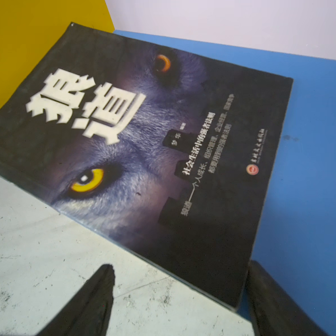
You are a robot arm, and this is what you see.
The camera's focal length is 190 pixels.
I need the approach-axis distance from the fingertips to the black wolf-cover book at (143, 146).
59 millimetres
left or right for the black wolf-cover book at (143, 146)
left
